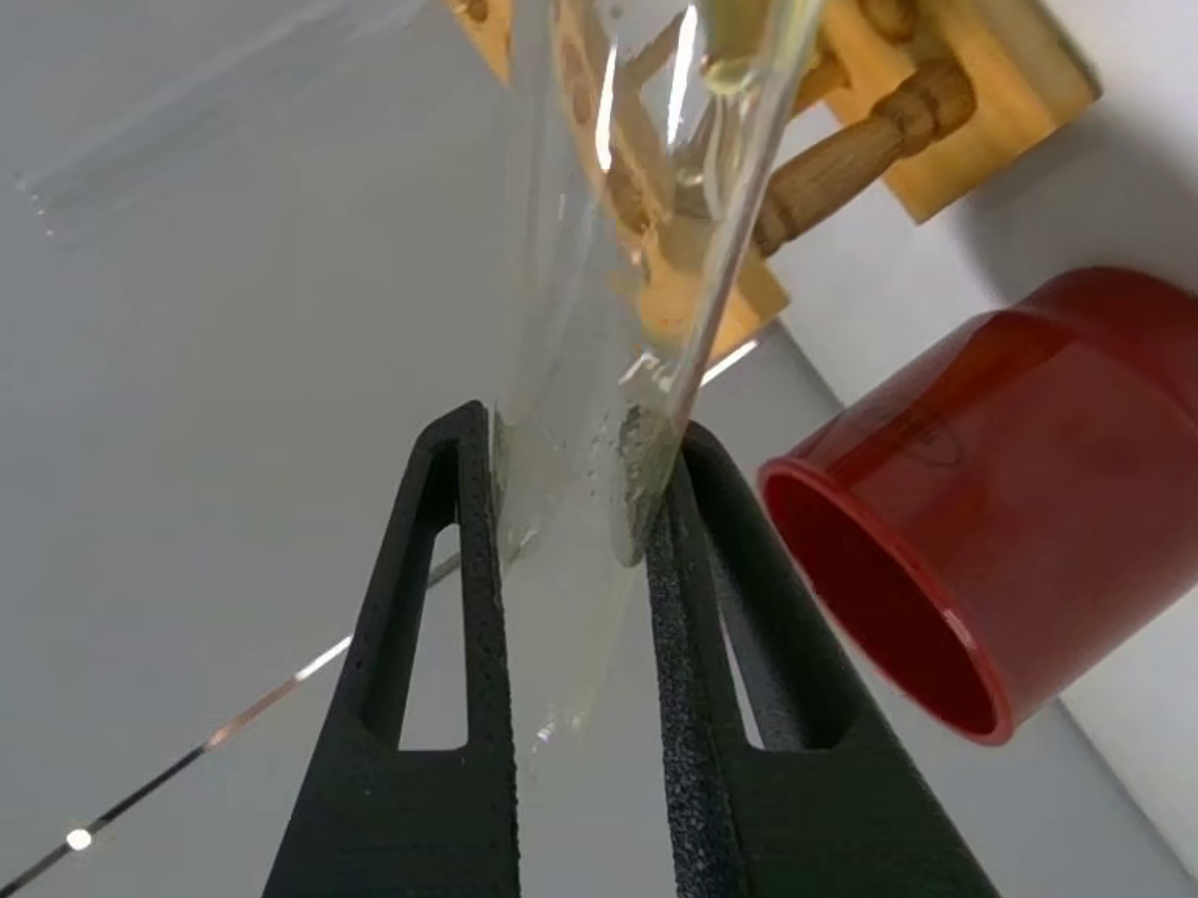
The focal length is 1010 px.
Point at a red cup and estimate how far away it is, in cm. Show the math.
Pixel: (1023, 495)
Endpoints: (934, 347), (1154, 616)
Apparent size = sqrt((1154 - 934)^2 + (616 - 347)^2) = 348 px
Physical size ≈ 7.4 cm
Distance from the camera = focal length * physical size / apparent size = 1010 * 7.4 / 348 = 21.5 cm
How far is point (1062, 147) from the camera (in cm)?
22.2
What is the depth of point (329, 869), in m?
0.073
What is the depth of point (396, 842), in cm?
7.4
